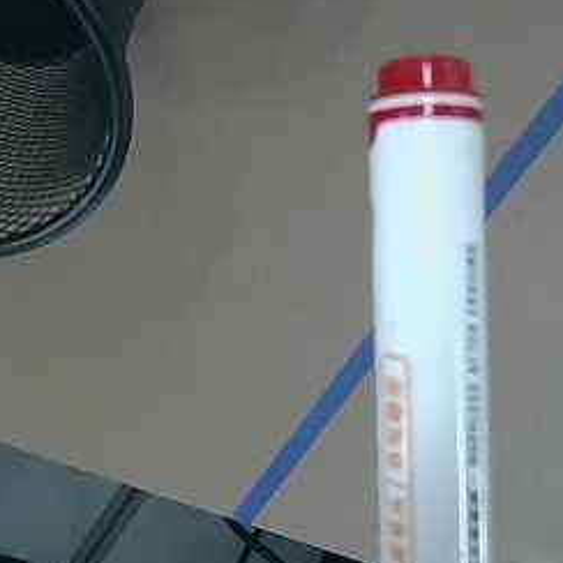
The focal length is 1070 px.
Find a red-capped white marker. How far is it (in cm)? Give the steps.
Pixel: (425, 160)
Edges: (378, 466), (486, 464)
Apparent span = sqrt((486 - 378)^2 + (466 - 464)^2) = 108 px
Real span ≈ 1.3 cm
Distance = focal length * real span / apparent span = 1070 * 1.3 / 108 = 12.9 cm
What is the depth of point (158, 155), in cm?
36.4
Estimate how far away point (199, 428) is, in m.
0.446
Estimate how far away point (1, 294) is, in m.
0.397
